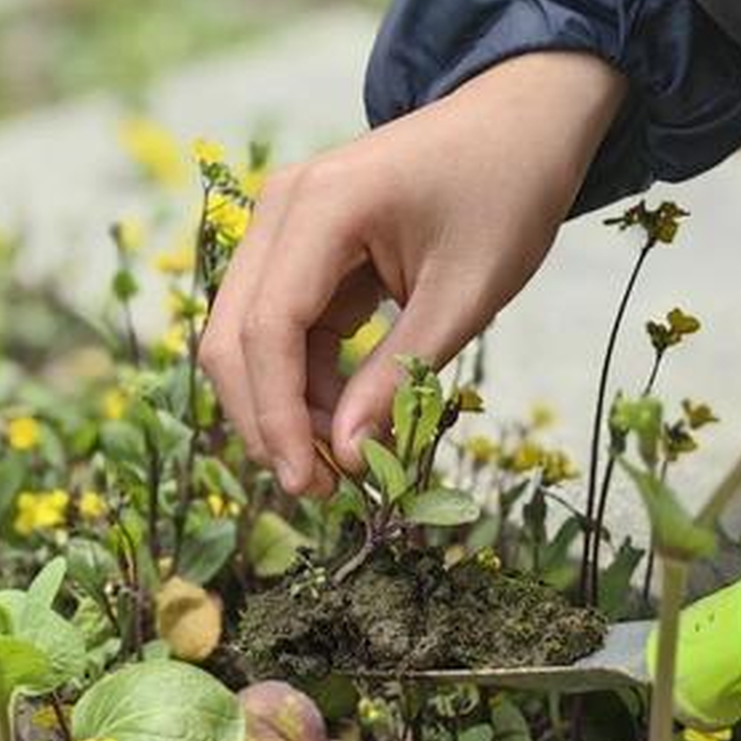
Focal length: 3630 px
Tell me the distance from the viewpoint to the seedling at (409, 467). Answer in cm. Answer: Around 83 cm
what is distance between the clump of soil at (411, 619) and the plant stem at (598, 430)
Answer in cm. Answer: Around 8 cm
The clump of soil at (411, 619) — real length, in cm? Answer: Around 8 cm
